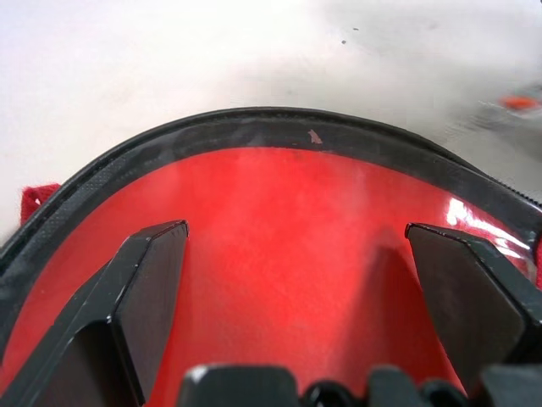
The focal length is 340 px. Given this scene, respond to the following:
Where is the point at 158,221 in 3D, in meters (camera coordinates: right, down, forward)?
(-0.036, 0.005, 0.107)

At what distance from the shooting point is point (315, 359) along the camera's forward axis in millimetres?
91

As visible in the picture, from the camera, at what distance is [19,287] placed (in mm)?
90

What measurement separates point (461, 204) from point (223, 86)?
0.120 metres

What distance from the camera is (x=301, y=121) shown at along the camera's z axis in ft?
0.476

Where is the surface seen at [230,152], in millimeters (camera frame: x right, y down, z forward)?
(-16, -21, 132)

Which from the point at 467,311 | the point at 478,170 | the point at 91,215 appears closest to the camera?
the point at 467,311

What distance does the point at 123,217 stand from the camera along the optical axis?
0.346ft

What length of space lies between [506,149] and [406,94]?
55 millimetres

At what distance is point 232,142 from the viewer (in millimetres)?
137

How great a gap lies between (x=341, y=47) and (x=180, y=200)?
145 millimetres

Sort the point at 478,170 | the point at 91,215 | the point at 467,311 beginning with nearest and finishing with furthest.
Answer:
1. the point at 467,311
2. the point at 91,215
3. the point at 478,170

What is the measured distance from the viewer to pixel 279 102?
164mm

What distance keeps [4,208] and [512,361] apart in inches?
6.23

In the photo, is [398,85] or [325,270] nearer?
[325,270]

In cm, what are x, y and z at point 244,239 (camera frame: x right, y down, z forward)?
(-0.9, 1.1, 10.8)

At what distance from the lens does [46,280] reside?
0.301 ft

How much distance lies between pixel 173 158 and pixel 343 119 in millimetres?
74

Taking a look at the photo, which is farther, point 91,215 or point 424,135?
point 424,135

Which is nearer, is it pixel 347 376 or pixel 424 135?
pixel 347 376

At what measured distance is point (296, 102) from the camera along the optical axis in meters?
0.165

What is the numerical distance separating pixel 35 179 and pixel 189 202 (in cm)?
6.4

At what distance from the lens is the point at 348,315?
0.321 feet
